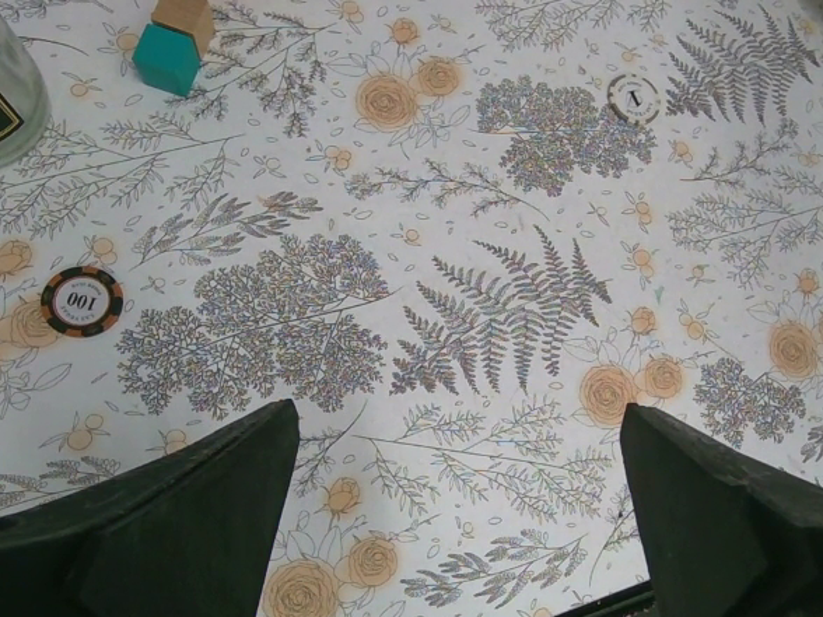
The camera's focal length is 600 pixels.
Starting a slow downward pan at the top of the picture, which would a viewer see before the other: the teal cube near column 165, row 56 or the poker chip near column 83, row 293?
The teal cube

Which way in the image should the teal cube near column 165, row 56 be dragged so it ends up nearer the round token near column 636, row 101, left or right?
Right

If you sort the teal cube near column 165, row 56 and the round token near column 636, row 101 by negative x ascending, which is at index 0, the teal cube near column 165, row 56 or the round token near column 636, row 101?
The round token

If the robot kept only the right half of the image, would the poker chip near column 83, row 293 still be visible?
No

